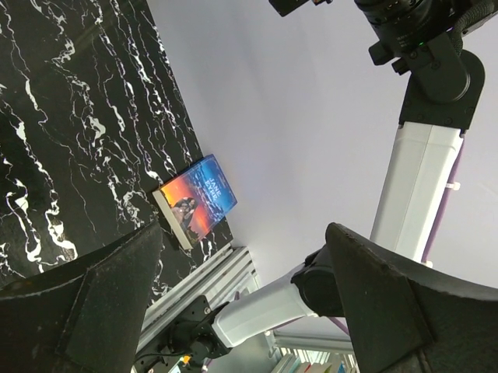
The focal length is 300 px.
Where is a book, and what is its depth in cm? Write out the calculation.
Pixel: (194, 201)
Edges: (181, 174), (213, 225)
Apparent size = sqrt((213 - 181)^2 + (225 - 174)^2) = 60 px
True size: about 14.3 cm
Distance from the camera = focal length * true size / apparent size = 300 * 14.3 / 60 = 71.5 cm
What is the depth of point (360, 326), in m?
0.107
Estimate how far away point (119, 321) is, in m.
0.098
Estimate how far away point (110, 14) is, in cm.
63.2
